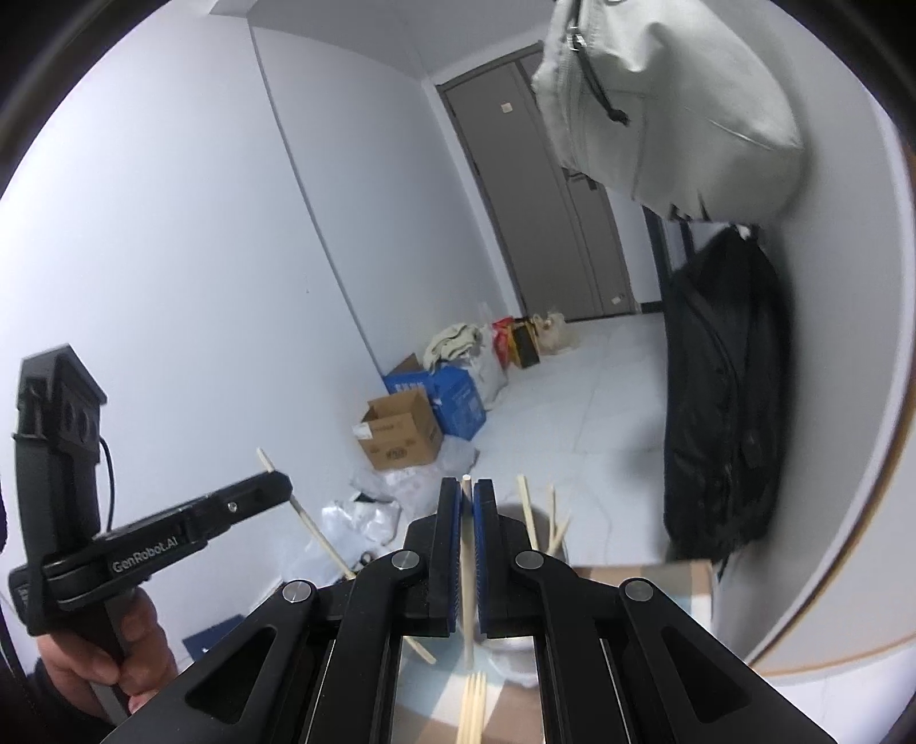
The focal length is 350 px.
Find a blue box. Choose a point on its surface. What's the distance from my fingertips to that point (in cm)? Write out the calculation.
Where the fingertips would meet: at (470, 495), depth ~ 12.9 cm
Blue box: at (453, 394), depth ~ 145.1 cm
Forward = object depth - fingertip depth = 145.1 - 12.9 = 132.2 cm
Right of the fingertips ~ -6.2 cm
Down from the fingertips ~ -5.3 cm
Distance = sqrt(forward**2 + right**2 + down**2) = sqrt(132.2**2 + (-6.2)**2 + (-5.3)**2) = 132.5 cm
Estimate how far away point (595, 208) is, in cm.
195.1
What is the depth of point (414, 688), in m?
0.301
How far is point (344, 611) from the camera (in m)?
0.061
